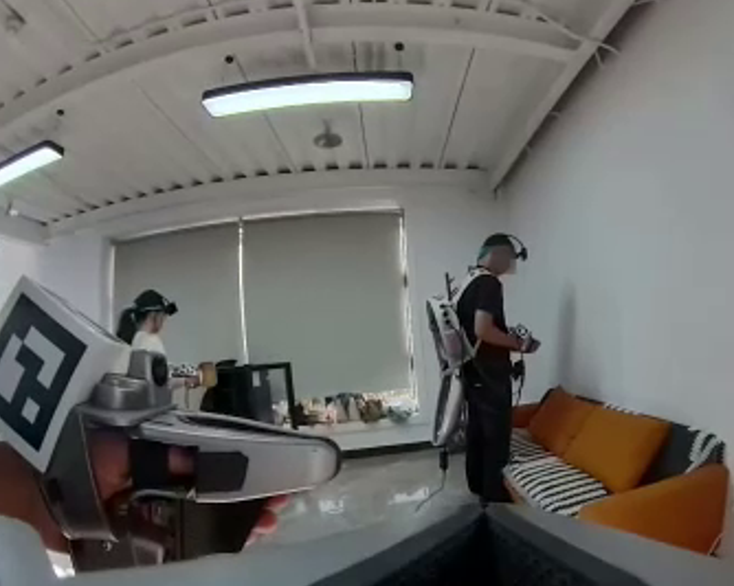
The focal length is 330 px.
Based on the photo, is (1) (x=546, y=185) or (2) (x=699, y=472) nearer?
(2) (x=699, y=472)

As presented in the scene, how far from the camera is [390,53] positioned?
1.931 meters

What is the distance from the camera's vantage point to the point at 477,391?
5.498 ft

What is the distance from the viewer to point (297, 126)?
2.727 metres

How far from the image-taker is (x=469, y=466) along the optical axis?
1752 mm

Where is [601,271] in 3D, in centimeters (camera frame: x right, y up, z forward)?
(129.5, 17.0, 157.3)

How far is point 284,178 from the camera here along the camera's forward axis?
3544 mm

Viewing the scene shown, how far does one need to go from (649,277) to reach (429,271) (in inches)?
90.72

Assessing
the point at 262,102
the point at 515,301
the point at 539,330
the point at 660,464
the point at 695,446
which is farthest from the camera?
the point at 515,301

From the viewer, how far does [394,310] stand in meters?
3.420

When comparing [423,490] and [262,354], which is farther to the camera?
[262,354]

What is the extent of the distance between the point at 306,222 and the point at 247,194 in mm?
700

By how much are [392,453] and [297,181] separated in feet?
9.403

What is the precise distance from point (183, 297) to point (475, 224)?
3.212m

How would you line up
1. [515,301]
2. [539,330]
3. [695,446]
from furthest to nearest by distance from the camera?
[515,301] > [539,330] > [695,446]

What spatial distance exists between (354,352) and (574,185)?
8.188 feet

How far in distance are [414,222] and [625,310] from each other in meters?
2.412

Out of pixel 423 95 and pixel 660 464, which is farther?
pixel 423 95

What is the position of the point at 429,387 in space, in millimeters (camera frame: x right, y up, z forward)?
(586, -930, 3177)

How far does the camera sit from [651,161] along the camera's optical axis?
1130 mm

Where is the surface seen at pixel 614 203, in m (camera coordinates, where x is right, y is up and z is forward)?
(1.264, 0.544, 1.439)

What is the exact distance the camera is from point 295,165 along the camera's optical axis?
3.406 meters

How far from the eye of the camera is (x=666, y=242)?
3.454 ft
